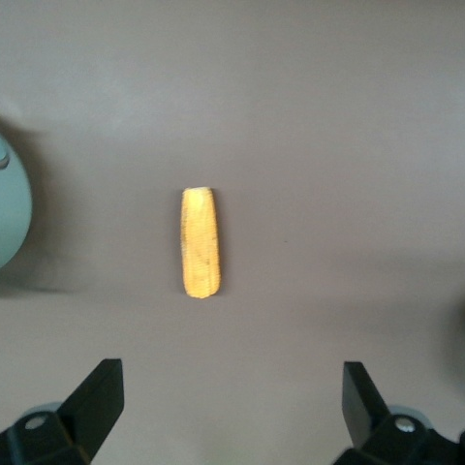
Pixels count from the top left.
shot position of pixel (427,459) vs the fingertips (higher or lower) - lower
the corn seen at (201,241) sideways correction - left: 68 millimeters
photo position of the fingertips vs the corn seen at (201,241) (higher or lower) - lower
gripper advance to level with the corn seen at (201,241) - 351 millimeters
